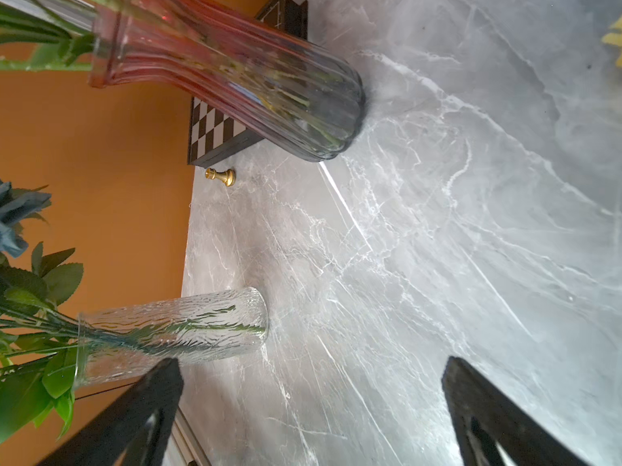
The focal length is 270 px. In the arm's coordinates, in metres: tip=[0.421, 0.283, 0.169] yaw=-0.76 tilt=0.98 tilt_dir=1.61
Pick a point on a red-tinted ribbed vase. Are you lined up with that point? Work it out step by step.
Red-tinted ribbed vase: at (173, 39)
Where the gripper would land if it went straight down: (466, 318)
Error right in the image ≈ -0.109 m
Error up in the image ≈ 0.173 m
Image right, in the arm's axes = (cos(yaw), sin(yaw)) = (cos(-0.76), sin(-0.76)) = (0.725, -0.689)
Image up, in the arm's axes = (-sin(yaw), cos(yaw)) = (0.689, 0.725)
Move = error right · image right + error up · image up = -0.109 · (0.725, -0.689) + 0.173 · (0.689, 0.725) = (0.040, 0.201) m
Target = tip + move = (0.421, 0.283) + (0.040, 0.201) = (0.461, 0.484) m
Length of the move = √(0.040² + 0.201²) = 0.205 m
Lined up (within 0.02 m)? 0.205 ≥ 0.02, so no
